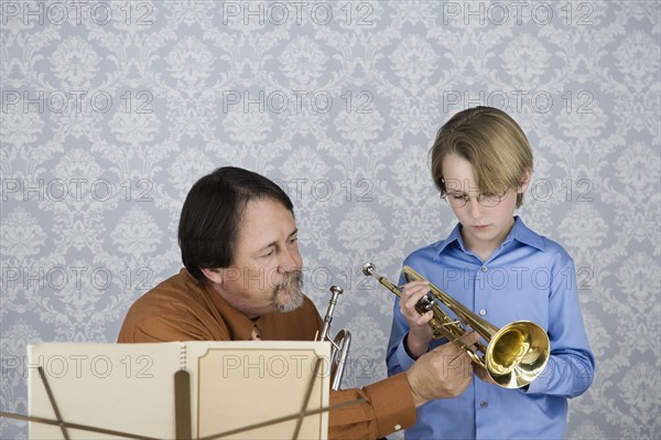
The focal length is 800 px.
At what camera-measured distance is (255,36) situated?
3037mm

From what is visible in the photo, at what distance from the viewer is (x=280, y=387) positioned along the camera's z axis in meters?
1.37

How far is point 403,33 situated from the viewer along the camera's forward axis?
3035mm

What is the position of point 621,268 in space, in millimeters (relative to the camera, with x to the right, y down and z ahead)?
(1132, 188, 3125)

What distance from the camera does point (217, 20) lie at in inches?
119

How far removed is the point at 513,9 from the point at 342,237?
108 cm

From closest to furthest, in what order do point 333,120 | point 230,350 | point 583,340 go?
point 230,350 → point 583,340 → point 333,120

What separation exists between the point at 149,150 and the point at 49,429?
1.81 meters

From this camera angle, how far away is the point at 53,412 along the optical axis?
1.35 metres

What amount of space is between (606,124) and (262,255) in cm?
170

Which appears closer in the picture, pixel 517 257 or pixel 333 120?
pixel 517 257

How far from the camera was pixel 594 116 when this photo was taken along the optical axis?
3.07 metres

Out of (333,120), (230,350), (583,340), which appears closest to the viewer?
(230,350)

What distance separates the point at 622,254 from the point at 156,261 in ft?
5.90

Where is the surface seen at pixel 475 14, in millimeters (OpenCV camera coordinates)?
(547, -774, 3039)

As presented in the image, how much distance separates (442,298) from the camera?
186cm

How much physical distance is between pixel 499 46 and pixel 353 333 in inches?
48.1

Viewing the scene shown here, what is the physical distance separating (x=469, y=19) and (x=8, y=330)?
6.95 ft

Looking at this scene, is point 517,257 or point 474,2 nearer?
point 517,257

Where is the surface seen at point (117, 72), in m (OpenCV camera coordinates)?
(-0.81, -0.56, 3.04)

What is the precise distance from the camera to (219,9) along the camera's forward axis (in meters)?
3.03

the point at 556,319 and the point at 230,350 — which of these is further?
the point at 556,319

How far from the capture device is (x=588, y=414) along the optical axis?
10.3ft
